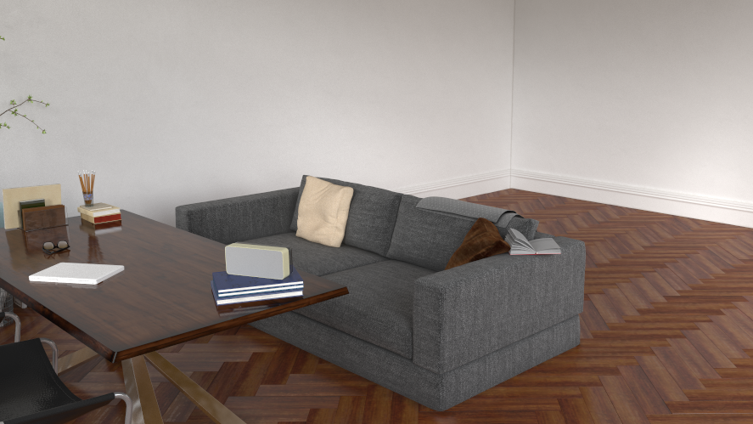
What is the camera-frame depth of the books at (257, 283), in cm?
317.2
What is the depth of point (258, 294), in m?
3.15
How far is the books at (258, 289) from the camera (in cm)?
317.6
